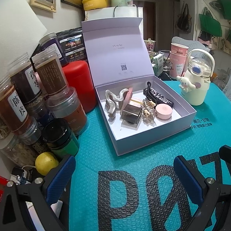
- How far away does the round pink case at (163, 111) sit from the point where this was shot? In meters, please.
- About 0.306 meters.
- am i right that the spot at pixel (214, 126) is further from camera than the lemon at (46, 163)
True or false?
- true
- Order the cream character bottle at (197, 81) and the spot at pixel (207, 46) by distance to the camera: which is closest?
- The cream character bottle at (197, 81).
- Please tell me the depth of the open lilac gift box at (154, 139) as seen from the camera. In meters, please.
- It's roughly 0.256 meters from the lens.
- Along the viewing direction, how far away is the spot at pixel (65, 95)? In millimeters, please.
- 255 millimeters from the camera.
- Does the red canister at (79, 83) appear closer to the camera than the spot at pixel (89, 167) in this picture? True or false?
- false
